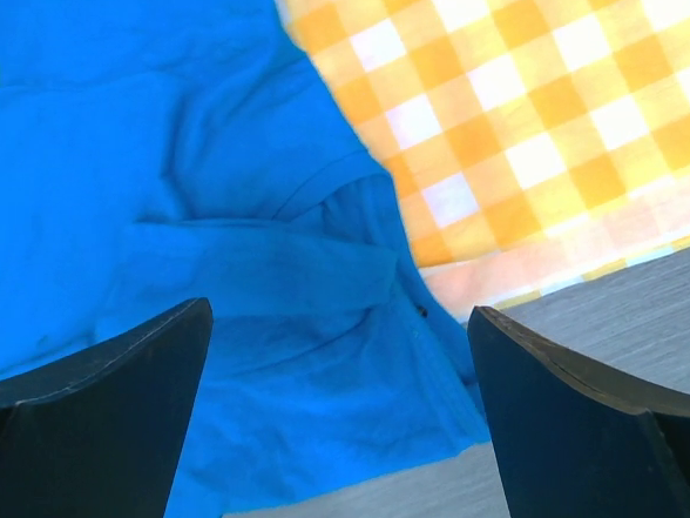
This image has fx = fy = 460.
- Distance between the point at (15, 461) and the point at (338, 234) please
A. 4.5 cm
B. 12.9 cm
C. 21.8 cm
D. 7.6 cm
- C.
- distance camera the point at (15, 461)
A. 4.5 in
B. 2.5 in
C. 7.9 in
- B.
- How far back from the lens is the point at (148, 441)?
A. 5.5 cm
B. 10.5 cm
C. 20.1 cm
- B.
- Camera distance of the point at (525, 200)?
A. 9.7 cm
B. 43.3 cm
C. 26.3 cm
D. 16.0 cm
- C.
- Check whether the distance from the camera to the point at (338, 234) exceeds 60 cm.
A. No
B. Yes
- A.
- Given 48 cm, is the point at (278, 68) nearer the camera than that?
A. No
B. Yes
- B.
